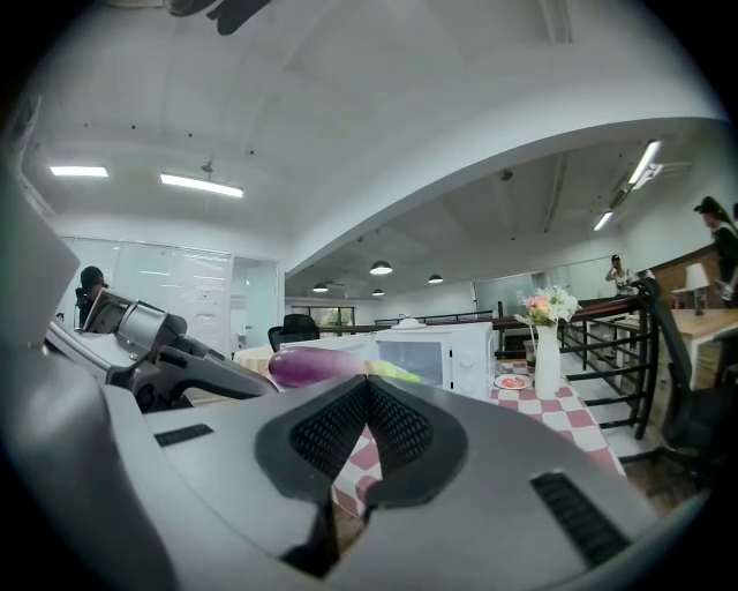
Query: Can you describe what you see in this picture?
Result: Beyond my gripper's dark textured fingers there is a purple eggplant, a white microwave and a vase of flowers by a red-and-white checked tablecloth, in a bright room with a few people in the background.
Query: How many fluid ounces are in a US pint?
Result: There are 16 US fluid ounces in a US pint.
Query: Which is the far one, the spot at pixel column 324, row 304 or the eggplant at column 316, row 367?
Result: spot at pixel column 324, row 304
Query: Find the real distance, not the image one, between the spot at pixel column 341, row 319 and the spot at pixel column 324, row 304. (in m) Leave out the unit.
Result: 0.74
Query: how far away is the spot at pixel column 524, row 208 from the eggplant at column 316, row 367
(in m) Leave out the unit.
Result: 4.54
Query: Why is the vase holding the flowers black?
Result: The vase holding the flowers is actually white, not black.
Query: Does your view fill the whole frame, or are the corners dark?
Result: The corners are dark, because the wide-angle lens gives a rounded view that doesn't reach them.
